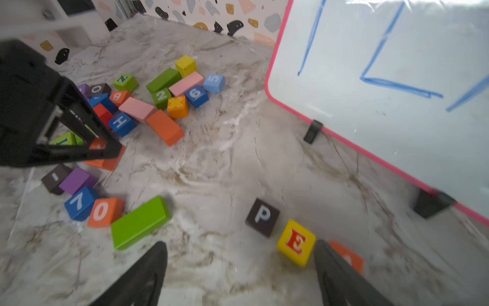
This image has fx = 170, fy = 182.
Which side edge of the frame is the whiteboard @ 391,82 closest to: right or left?
Answer:
right
If the yellow cube @ 298,239 and the block @ 138,223 were accidentally swapped, on which side of the yellow cube @ 298,239 would the block @ 138,223 then be, left or right?
Answer:
right
Coming at the yellow cube @ 298,239 from the side opposite the block @ 138,223: is that the left or right in the camera image?
Answer:
right
If a crop mistakenly cut the blue cube @ 79,205 out of the photo, which half was removed, left or right?
Answer:
left
